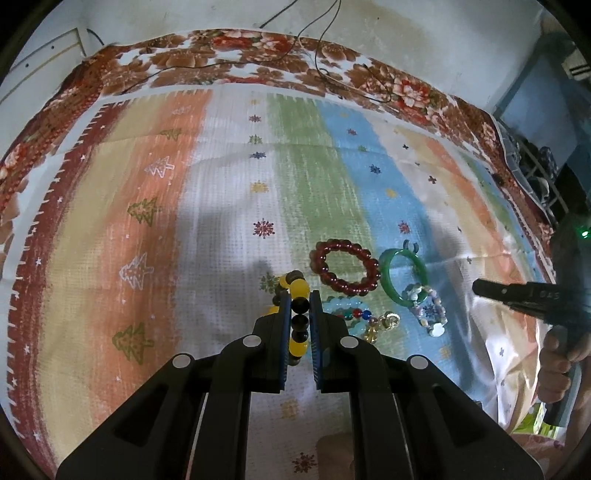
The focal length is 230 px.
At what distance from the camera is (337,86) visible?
54.1cm

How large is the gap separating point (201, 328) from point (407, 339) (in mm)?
208

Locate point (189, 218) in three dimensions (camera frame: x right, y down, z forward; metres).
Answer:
(-0.115, -0.026, 0.217)

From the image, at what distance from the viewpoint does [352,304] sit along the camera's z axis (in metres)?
0.220

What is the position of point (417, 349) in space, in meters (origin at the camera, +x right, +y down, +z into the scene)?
(0.132, 0.118, 0.209)

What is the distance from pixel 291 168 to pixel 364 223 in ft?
0.395

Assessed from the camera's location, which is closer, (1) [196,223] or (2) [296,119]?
(1) [196,223]

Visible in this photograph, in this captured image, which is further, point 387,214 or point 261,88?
point 261,88

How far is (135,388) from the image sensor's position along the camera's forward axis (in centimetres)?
12.1

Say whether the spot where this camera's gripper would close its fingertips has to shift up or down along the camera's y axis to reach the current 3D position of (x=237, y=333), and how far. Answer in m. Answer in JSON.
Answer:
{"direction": "down", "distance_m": 0.041}

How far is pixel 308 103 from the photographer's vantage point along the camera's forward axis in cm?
42.2

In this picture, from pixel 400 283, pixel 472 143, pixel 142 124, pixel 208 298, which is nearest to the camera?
pixel 208 298

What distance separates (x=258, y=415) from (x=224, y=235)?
6.75 inches

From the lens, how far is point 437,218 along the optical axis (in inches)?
12.96

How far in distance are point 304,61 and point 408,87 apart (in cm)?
40.0

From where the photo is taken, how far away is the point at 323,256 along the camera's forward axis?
239mm

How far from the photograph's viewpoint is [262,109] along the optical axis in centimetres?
36.4

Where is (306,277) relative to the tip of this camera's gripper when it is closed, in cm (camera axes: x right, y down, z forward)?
(0.7, -0.2, 9.1)

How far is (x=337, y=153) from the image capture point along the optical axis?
1.129ft

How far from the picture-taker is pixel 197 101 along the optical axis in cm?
33.5

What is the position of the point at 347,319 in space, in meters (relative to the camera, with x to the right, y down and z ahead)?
(0.047, 0.073, 0.208)

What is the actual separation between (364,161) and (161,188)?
12.06 inches

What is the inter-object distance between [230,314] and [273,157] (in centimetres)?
21.5

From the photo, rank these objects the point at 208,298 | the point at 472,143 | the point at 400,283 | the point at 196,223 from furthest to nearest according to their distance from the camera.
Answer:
the point at 472,143 > the point at 400,283 > the point at 196,223 > the point at 208,298

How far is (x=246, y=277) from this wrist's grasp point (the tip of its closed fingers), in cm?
8.9

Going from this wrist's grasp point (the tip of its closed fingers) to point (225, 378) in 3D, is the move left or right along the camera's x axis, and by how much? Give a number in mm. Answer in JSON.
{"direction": "left", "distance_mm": 22}

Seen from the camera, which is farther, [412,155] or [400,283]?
[412,155]
